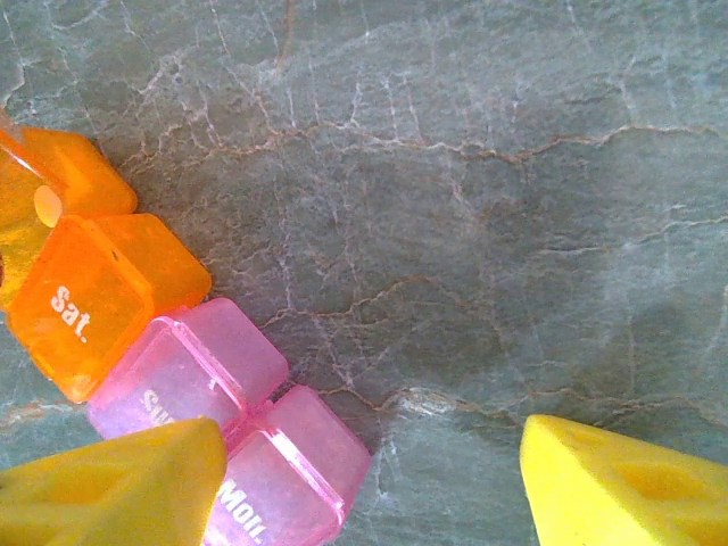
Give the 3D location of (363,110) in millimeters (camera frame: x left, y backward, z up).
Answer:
(1, -91, 33)

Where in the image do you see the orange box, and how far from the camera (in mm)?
(97, 302), 95 mm

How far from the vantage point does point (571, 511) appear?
7.2cm

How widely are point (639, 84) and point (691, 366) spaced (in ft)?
0.171

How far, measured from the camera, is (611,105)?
0.078 metres

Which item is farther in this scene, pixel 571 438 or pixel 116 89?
pixel 116 89

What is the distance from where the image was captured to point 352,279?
100 millimetres

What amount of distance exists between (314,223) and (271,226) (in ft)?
0.037

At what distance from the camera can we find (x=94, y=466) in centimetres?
7.0

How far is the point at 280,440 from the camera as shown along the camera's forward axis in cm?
8.9

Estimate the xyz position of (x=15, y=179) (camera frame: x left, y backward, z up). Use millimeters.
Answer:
(77, -96, 20)

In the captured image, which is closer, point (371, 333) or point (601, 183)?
point (601, 183)

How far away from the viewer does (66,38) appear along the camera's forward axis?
111mm

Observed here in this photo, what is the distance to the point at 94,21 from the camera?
0.107m

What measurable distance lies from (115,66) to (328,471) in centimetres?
10.7

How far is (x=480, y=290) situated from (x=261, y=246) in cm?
5.1

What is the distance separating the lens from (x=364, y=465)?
10.1cm

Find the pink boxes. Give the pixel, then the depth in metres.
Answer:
(188, 382), 0.092 metres
